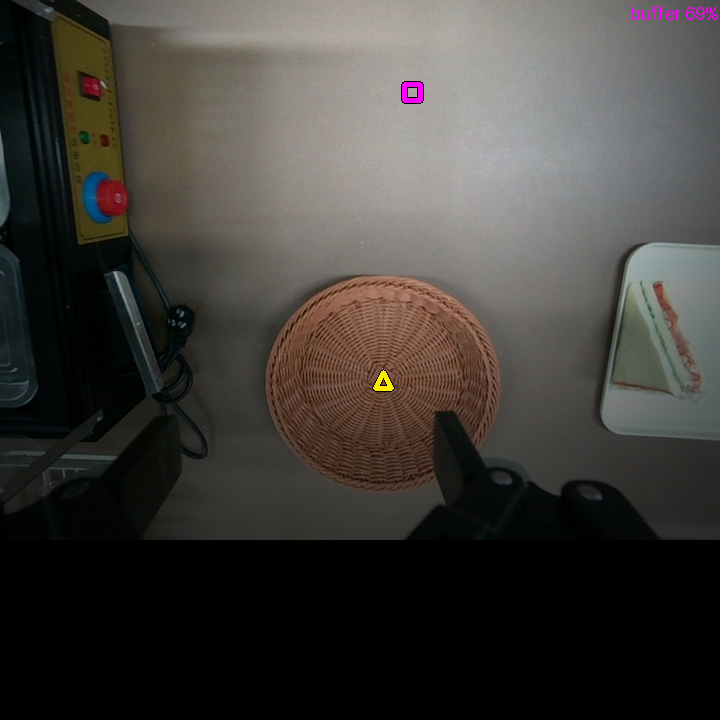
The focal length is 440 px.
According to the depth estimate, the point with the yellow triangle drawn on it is 585 mm from the camera.
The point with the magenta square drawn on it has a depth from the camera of 525 mm.
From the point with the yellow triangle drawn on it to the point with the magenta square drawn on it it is 368 mm.
